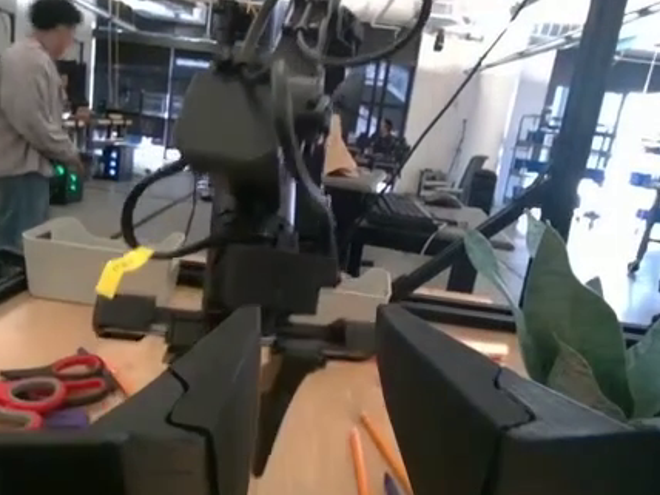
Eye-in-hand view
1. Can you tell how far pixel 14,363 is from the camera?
about 45.6 cm
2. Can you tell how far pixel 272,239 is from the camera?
about 30.2 cm
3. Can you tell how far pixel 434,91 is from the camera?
about 505.4 cm
